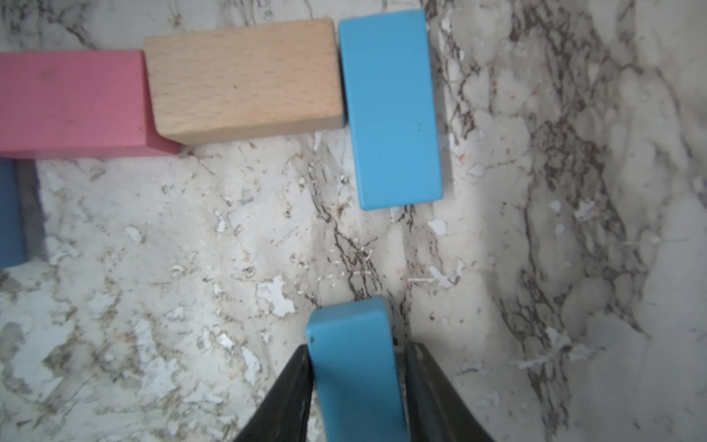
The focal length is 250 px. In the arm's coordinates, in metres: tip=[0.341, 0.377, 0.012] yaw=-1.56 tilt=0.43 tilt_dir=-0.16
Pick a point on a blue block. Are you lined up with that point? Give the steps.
Blue block: pixel (350, 341)
Going straight down, the gripper lands at: (356, 360)
Offset right in the picture ≈ -0.003 m
Offset up in the picture ≈ 0.012 m
Picture right, in the arm's axes = (cos(yaw), sin(yaw)) = (cos(-1.56), sin(-1.56)) = (0.011, -1.000)
Picture up, in the arm's axes = (-sin(yaw), cos(yaw)) = (1.000, 0.011)
Move = offset right * picture right + offset up * picture up = -0.003 * (0.011, -1.000) + 0.012 * (1.000, 0.011) = (0.012, 0.003) m
Target = tip + move = (0.341, 0.377) + (0.012, 0.003) = (0.353, 0.380) m
Length of the move = sqrt(0.012^2 + 0.003^2) = 0.012 m
Lined up (within 0.02 m)? 0.012 < 0.02, so yes
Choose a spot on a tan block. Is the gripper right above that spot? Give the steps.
Tan block: pixel (241, 83)
Going straight down, the gripper lands at: (356, 360)
Offset right in the picture ≈ -0.038 m
Offset up in the picture ≈ 0.091 m
Picture right, in the arm's axes = (cos(yaw), sin(yaw)) = (cos(-1.56), sin(-1.56)) = (0.011, -1.000)
Picture up, in the arm's axes = (-sin(yaw), cos(yaw)) = (1.000, 0.011)
Move = offset right * picture right + offset up * picture up = -0.038 * (0.011, -1.000) + 0.091 * (1.000, 0.011) = (0.091, 0.039) m
Target = tip + move = (0.341, 0.377) + (0.091, 0.039) = (0.432, 0.416) m
Length of the move = sqrt(0.091^2 + 0.039^2) = 0.099 m
Lined up (within 0.02 m)? 0.099 >= 0.02, so no
